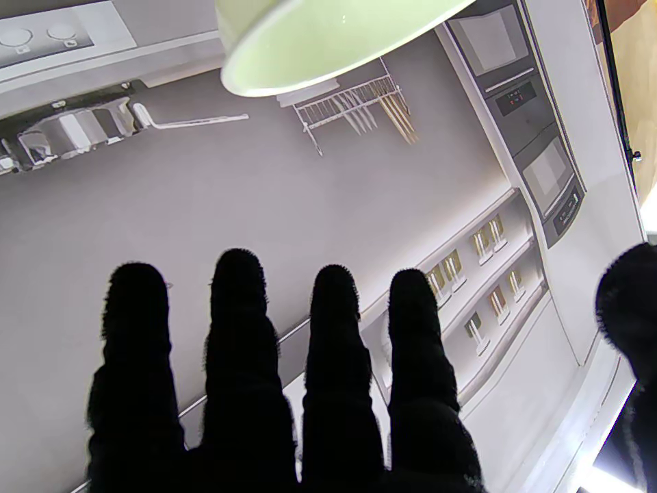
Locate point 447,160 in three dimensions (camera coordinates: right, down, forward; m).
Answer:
(0.213, -0.154, 0.679)

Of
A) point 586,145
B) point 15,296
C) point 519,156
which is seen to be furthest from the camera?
point 586,145

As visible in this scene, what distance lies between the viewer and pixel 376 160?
0.58m

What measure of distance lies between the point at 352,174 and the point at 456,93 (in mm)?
313

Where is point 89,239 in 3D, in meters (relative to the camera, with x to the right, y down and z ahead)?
(-0.251, -0.008, 0.378)

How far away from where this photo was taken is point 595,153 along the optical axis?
1006mm

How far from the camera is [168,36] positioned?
43.2 centimetres

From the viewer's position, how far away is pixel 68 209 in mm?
371

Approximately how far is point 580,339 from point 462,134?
57.7 centimetres

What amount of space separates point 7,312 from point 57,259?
0.06m

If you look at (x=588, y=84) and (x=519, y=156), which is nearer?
(x=519, y=156)

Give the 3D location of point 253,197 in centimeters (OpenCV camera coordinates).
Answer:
(-9.5, -6.2, 46.8)

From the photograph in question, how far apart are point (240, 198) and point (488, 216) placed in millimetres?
502

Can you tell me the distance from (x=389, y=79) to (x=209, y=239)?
395mm

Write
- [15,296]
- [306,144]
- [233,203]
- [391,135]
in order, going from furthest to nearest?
1. [391,135]
2. [306,144]
3. [233,203]
4. [15,296]

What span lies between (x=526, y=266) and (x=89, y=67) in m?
0.83

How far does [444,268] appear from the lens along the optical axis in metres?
0.66

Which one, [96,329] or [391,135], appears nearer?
[96,329]

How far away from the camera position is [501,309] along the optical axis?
2.448 ft

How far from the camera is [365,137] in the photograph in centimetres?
57.3

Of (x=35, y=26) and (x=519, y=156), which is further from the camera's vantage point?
(x=519, y=156)

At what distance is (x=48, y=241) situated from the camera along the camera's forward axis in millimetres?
361

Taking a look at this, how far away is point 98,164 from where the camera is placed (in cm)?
38.7
